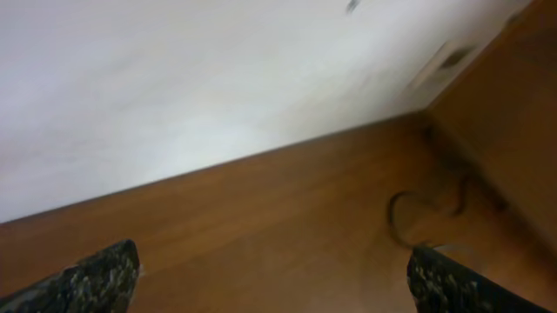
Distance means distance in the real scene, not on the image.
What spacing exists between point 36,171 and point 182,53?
24.3cm

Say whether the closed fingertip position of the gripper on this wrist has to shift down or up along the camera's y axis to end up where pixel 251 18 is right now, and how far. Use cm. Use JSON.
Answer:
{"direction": "up", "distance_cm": 19.3}

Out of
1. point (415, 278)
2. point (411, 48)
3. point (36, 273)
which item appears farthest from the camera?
point (411, 48)

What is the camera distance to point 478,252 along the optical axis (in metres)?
0.628

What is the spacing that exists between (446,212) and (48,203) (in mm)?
788

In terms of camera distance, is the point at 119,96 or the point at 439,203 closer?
the point at 119,96

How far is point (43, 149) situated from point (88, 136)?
49mm

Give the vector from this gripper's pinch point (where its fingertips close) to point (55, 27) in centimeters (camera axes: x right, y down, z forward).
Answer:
(-18.9, -14.4, 14.2)

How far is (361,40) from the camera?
45.5 centimetres

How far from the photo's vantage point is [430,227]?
0.630m

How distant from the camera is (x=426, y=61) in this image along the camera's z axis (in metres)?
0.635

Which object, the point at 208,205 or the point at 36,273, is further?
the point at 208,205

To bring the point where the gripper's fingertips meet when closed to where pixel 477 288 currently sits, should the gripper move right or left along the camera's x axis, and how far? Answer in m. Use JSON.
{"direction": "right", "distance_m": 0.048}

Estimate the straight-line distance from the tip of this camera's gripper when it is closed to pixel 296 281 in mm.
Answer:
422

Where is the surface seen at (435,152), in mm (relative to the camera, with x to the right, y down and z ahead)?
(443, -12, 794)

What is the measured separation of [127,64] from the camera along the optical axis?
296 millimetres

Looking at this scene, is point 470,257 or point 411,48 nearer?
point 411,48

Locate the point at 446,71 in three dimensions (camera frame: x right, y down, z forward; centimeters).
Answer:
(44.6, -22.6, 74.3)

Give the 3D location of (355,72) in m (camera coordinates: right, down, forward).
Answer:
(0.144, -0.158, 0.529)

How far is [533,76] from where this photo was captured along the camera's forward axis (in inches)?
26.23

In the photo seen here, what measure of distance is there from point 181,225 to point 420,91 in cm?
69.1

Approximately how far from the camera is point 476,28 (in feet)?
2.020

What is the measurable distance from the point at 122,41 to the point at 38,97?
4.04 inches

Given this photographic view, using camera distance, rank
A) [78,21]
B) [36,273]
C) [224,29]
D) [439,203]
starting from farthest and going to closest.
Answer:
[439,203] → [36,273] → [224,29] → [78,21]

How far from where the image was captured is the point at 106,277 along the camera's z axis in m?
0.076

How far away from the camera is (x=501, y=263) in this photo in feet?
2.062

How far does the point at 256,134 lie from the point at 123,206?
25.9 cm
